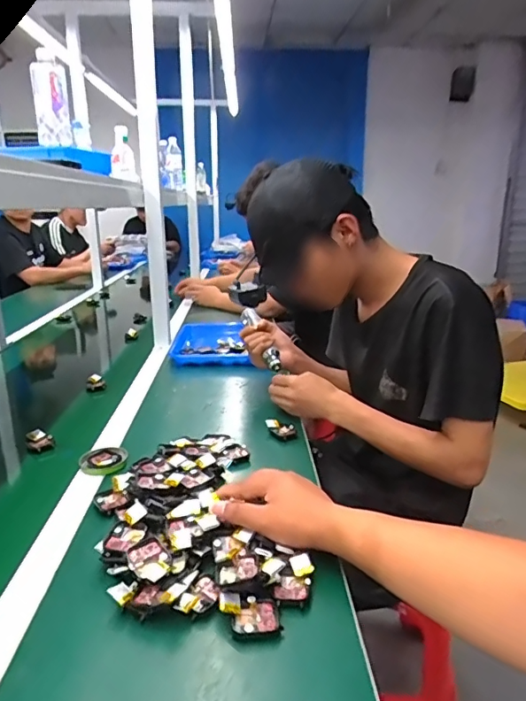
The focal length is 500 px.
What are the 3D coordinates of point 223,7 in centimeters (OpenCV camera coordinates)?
(-14.4, -125.7, 183.7)

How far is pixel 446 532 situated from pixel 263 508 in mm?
183

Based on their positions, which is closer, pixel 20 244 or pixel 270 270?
pixel 270 270

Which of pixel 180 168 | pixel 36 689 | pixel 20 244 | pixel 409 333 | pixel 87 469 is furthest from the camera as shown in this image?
pixel 20 244

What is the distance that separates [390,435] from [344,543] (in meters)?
0.365

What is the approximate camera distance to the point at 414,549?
1.512 ft

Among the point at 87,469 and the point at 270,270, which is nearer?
the point at 87,469

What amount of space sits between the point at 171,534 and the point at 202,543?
0.035 metres

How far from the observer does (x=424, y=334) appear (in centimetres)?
80.0

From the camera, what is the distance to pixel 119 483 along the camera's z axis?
64.0cm

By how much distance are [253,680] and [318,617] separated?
3.50 inches

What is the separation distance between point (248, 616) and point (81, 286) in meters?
2.170

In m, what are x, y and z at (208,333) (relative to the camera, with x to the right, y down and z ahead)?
(-0.157, -0.050, 1.450)

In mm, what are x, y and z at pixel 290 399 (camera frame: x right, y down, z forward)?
(47, 86, 875)

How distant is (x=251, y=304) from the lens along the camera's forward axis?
0.834 m

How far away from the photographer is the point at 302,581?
0.497 meters

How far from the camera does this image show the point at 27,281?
91.58 inches

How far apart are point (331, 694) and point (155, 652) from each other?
15.4 centimetres

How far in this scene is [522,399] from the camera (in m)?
2.539

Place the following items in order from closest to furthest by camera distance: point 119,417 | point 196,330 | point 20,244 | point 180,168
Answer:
point 119,417, point 196,330, point 180,168, point 20,244

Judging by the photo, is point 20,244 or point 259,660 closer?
point 259,660

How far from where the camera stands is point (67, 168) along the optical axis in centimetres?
73.5

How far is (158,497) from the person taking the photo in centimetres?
58.7
